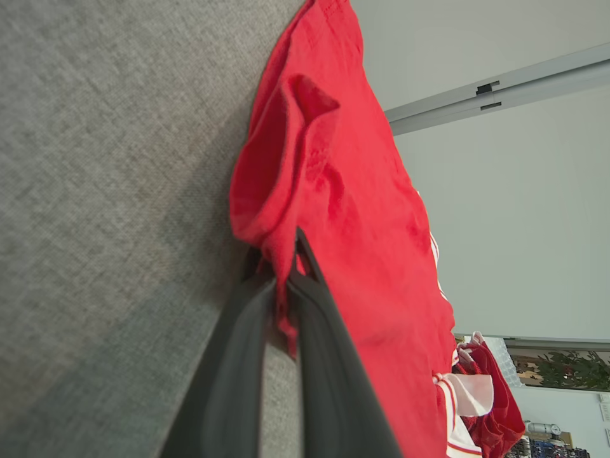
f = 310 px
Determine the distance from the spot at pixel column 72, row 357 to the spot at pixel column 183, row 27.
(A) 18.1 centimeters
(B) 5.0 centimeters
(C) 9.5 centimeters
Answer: C
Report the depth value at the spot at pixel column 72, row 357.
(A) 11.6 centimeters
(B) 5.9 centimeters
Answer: B
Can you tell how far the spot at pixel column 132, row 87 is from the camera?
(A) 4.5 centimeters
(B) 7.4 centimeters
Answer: B
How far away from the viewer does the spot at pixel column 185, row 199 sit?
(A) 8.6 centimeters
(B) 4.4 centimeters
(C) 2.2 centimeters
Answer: A
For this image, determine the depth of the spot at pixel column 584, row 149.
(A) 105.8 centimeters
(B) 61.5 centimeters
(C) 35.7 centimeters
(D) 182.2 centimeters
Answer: B
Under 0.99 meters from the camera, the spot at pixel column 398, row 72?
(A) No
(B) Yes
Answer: B
